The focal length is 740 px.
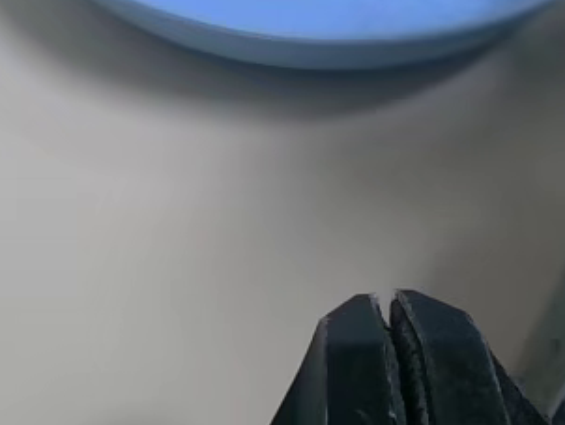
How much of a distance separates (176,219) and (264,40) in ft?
0.161

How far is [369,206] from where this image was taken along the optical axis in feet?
0.595

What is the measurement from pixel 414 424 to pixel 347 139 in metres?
0.133

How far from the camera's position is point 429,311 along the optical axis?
8.3cm

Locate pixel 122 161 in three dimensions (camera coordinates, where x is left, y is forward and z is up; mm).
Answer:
(40, 187, 12)

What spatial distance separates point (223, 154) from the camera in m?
0.190

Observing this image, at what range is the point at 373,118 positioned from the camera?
199mm

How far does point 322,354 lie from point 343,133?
12.7 centimetres

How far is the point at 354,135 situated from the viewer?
196 millimetres

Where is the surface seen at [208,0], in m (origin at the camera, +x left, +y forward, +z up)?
(0.021, 0.217, 0.061)

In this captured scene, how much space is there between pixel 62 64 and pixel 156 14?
3.6 centimetres

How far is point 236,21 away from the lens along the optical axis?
0.698 feet

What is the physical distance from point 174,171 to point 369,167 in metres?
0.049

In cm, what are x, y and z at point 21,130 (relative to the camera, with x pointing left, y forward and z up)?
(6.7, 19.3, 2.1)

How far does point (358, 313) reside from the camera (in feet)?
0.272

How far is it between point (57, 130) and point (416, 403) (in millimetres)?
148

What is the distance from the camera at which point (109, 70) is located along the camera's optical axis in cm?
20.6

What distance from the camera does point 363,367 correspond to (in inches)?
2.82
